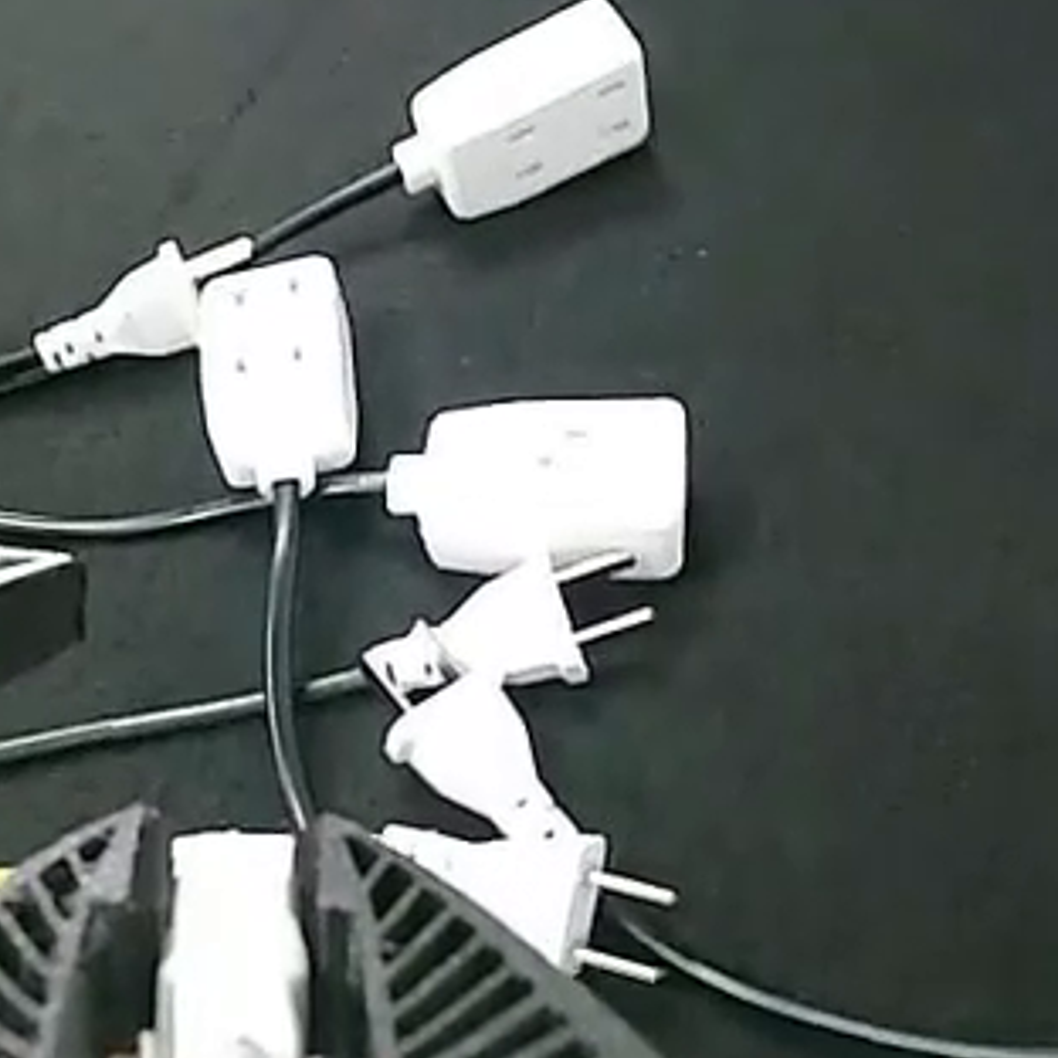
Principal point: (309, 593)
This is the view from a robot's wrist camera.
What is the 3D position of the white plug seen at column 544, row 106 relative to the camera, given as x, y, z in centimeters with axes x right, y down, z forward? (4.8, -10.0, 31.6)
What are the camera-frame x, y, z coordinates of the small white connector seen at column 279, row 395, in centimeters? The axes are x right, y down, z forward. (-0.6, -3.9, 30.0)
